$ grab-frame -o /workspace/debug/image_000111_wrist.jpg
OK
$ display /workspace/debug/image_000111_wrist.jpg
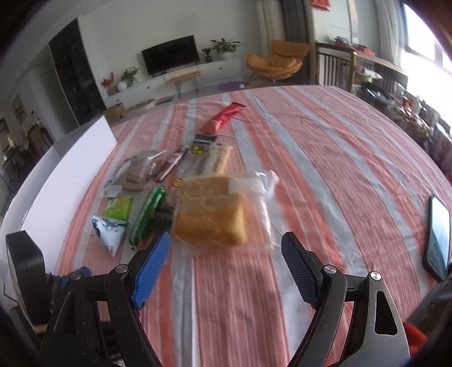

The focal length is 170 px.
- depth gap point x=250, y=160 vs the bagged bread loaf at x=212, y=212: 11.6 centimeters.
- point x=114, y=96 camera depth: 223.3 centimeters.
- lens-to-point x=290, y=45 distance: 161.3 centimeters.
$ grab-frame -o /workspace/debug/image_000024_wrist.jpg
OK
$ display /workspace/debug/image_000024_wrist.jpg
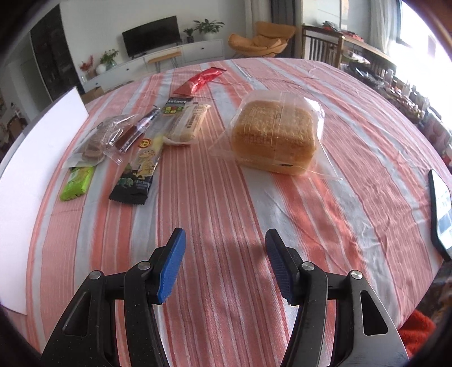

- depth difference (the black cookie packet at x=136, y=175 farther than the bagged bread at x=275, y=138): 3.3 centimeters.
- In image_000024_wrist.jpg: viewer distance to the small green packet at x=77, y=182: 17.1 centimeters.
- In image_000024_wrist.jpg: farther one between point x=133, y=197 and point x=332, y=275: Point x=133, y=197.
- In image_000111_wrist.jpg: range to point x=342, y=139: 28.6 centimeters.
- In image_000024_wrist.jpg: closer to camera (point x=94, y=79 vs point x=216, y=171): Point x=216, y=171.
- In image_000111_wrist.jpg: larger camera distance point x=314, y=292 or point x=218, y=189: Point x=218, y=189.
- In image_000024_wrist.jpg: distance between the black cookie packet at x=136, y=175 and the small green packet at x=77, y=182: 10.6 centimeters.
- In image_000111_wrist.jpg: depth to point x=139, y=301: 5.9 centimeters.
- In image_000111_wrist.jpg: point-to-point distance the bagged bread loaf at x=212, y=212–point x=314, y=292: 11.8 centimeters.
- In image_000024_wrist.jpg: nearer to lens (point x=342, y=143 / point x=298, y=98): Point x=298, y=98.
